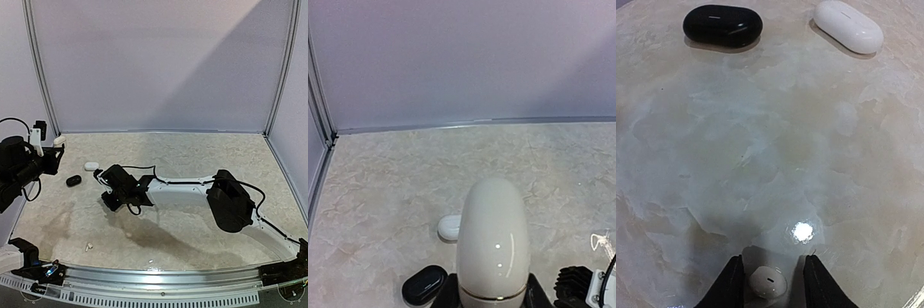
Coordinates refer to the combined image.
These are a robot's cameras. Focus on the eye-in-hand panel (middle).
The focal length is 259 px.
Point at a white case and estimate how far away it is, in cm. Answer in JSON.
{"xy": [493, 239], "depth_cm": 7.4}
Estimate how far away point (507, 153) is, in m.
0.53
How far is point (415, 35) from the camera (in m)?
0.46
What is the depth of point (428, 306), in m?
0.29
